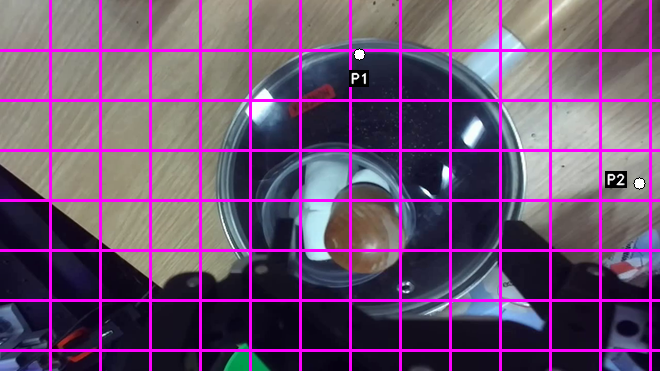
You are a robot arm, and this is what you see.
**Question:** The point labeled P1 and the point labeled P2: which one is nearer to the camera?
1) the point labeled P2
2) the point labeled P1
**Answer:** 2

